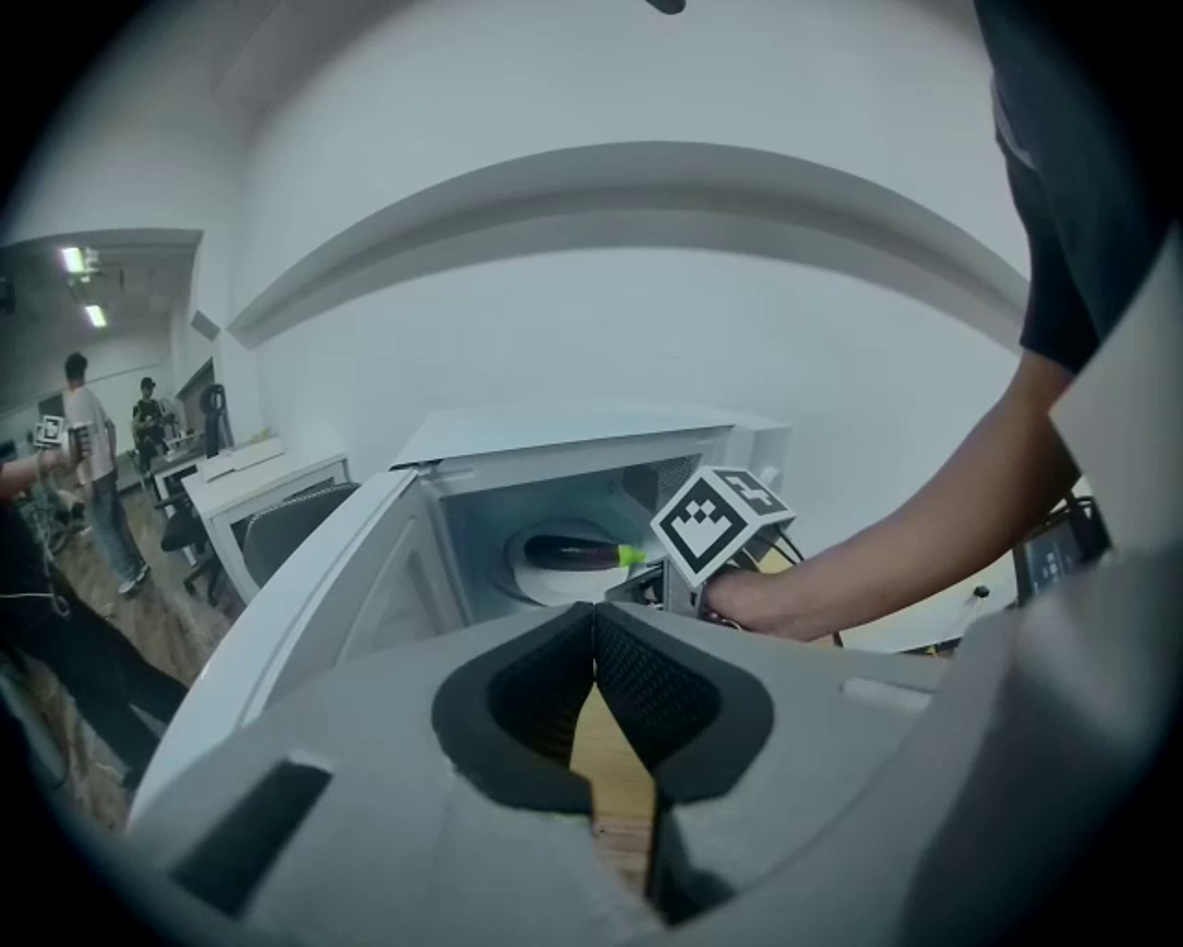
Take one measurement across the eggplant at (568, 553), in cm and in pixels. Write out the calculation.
Actual size ≈ 16.8 cm
Opposite edges: (523, 550), (639, 560)
Size in pixels = √((639 − 523)² + (560 − 550)²) = 116 px
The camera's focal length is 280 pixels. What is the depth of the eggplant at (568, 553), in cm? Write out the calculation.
Depth = focal length × actual size ÷ size in pixels = 280 × 16.8 ÷ 116 = 40.6 cm
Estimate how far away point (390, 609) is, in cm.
11.8
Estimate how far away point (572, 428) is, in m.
0.287
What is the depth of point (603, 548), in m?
0.375
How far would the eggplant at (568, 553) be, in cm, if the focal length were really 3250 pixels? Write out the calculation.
Depth = focal length × actual size ÷ size in pixels = 3250 × 16.8 ÷ 116 = 470.7 cm
